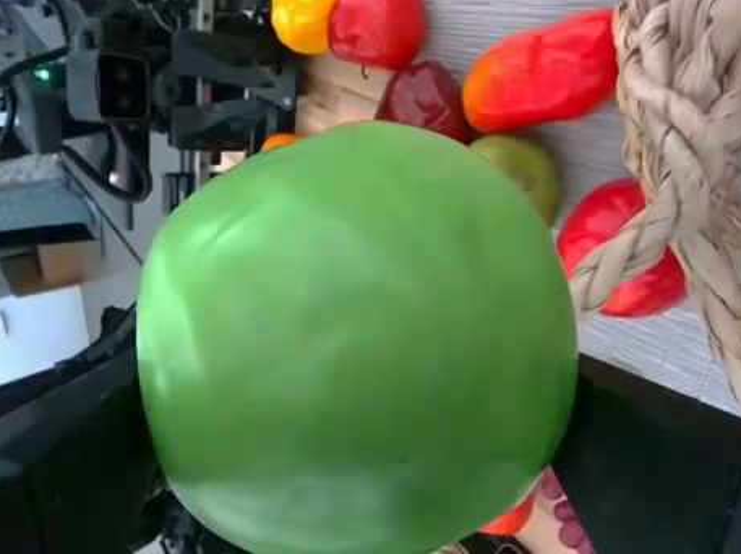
distance from fingertips to the green apple located at (x=359, y=328)	3.9 cm
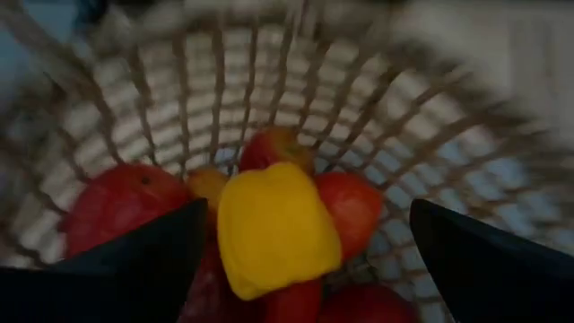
distance from fingertips to the yellow pepper located at (x=274, y=228)	4.6 cm
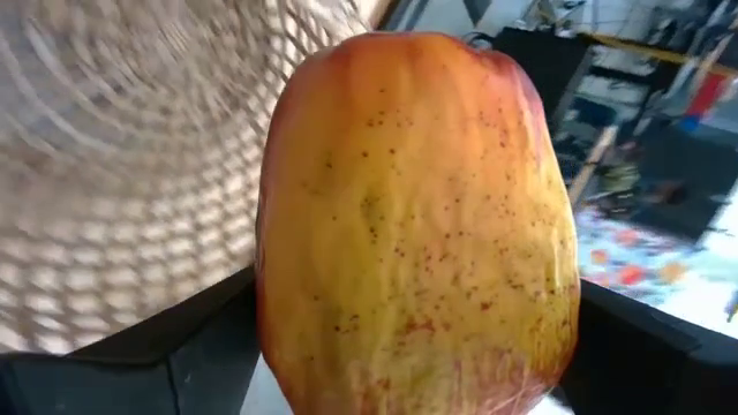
distance from fingertips to the smooth orange-yellow fruit located at (x=415, y=219)	4.5 cm
